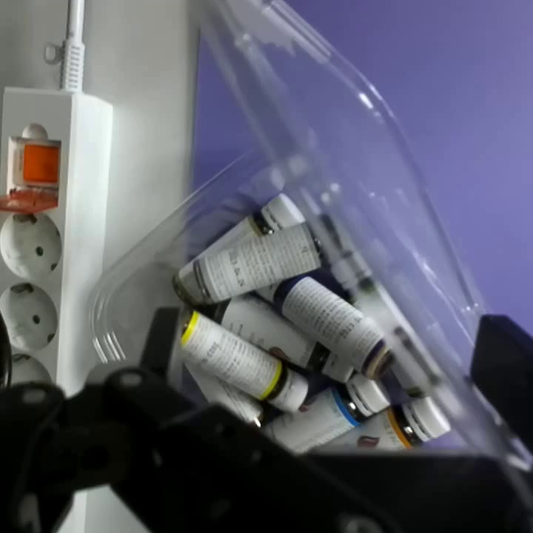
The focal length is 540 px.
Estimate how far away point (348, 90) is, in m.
0.283
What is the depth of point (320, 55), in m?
0.285
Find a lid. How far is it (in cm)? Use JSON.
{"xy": [322, 123], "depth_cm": 28.9}
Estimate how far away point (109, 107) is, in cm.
32.0
